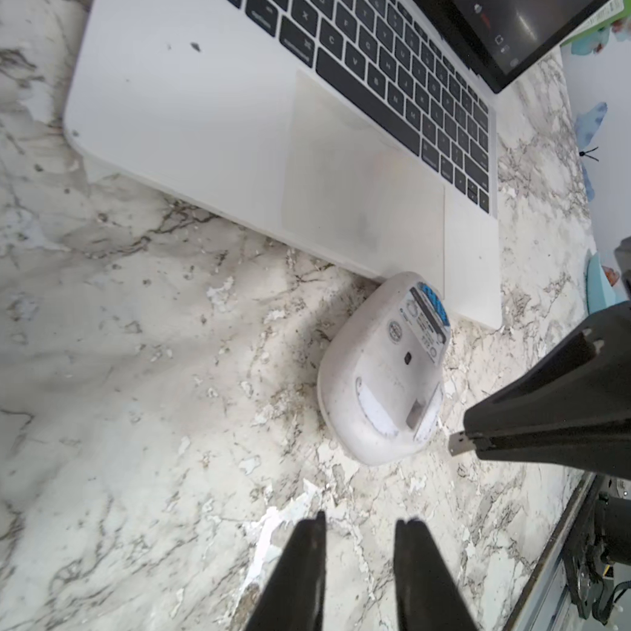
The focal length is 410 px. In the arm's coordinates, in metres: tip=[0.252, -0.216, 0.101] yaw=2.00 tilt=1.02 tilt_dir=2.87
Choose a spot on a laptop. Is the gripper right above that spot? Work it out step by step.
Laptop: at (291, 77)
Where the gripper would land: (189, 491)
Gap right in the picture ≈ 0.028 m
Gap up in the picture ≈ 0.184 m
Picture right, in the arm's axes = (cos(yaw), sin(yaw)) = (cos(2.00), sin(2.00)) = (-0.416, 0.909)
Picture up, in the arm's axes = (-sin(yaw), cos(yaw)) = (-0.909, -0.416)
Move = gap right × picture right + gap up × picture up = 0.028 × (-0.416, 0.909) + 0.184 × (-0.909, -0.416) = (-0.179, -0.051) m
Target = tip + move = (0.252, -0.216) + (-0.179, -0.051) = (0.073, -0.267) m
Length of the move = √((-0.179)² + (-0.051)²) = 0.186 m
Lined up (within 0.02 m)? 0.186 ≥ 0.02, so no
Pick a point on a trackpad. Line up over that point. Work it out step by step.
Trackpad: at (363, 193)
Where the gripper would land: (189, 491)
Gap right in the picture ≈ 0.084 m
Gap up in the picture ≈ 0.144 m
Picture right, in the arm's axes = (cos(yaw), sin(yaw)) = (cos(2.00), sin(2.00)) = (-0.416, 0.909)
Picture up, in the arm's axes = (-sin(yaw), cos(yaw)) = (-0.909, -0.416)
Move = gap right × picture right + gap up × picture up = 0.084 × (-0.416, 0.909) + 0.144 × (-0.909, -0.416) = (-0.166, 0.016) m
Target = tip + move = (0.252, -0.216) + (-0.166, 0.016) = (0.086, -0.200) m
Length of the move = √((-0.166)² + 0.016²) = 0.167 m
Lined up already (within 0.02 m)? 0.167 ≥ 0.02, so no
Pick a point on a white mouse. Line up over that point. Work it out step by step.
White mouse: at (380, 372)
Where the gripper would land: (189, 491)
Gap right in the picture ≈ 0.070 m
Gap up in the picture ≈ 0.044 m
Picture right, in the arm's axes = (cos(yaw), sin(yaw)) = (cos(2.00), sin(2.00)) = (-0.416, 0.909)
Picture up, in the arm's axes = (-sin(yaw), cos(yaw)) = (-0.909, -0.416)
Move = gap right × picture right + gap up × picture up = 0.070 × (-0.416, 0.909) + 0.044 × (-0.909, -0.416) = (-0.069, 0.045) m
Target = tip + move = (0.252, -0.216) + (-0.069, 0.045) = (0.183, -0.171) m
Length of the move = √((-0.069)² + 0.045²) = 0.082 m
Lined up already (within 0.02 m)? 0.082 ≥ 0.02, so no
